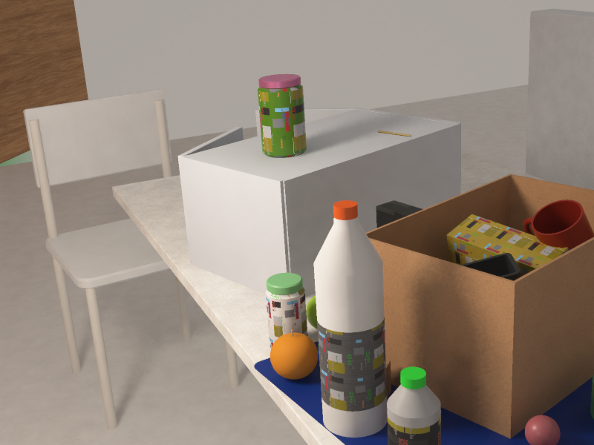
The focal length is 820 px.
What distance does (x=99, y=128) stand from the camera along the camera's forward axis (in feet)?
8.087

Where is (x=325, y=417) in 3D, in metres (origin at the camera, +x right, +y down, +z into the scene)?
(0.038, 0.263, 1.110)

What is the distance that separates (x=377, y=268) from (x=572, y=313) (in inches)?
11.47

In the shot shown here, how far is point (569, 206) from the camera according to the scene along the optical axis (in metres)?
1.216

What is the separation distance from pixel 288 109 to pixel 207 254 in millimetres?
339

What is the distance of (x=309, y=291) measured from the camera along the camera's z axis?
1520 millimetres

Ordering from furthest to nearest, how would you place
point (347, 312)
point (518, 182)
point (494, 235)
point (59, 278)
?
1. point (59, 278)
2. point (518, 182)
3. point (494, 235)
4. point (347, 312)

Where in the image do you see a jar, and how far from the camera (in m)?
(281, 116), 1.532 m

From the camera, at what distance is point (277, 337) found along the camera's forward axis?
130.3 cm

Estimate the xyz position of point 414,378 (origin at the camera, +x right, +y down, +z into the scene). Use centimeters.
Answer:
(13.7, 18.2, 96.1)

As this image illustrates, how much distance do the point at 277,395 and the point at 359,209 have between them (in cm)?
47.5

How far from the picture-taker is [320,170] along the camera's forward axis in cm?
147.5

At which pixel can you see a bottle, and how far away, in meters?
(350, 328), 1.036 meters

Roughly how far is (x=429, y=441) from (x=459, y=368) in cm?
15.5

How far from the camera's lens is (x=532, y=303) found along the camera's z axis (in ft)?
3.388

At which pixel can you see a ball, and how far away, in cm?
(542,431), 101.9 cm

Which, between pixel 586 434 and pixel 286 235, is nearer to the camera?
pixel 586 434

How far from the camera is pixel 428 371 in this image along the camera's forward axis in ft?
3.755

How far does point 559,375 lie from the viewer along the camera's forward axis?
1.123 meters

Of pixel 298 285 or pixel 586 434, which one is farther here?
pixel 298 285
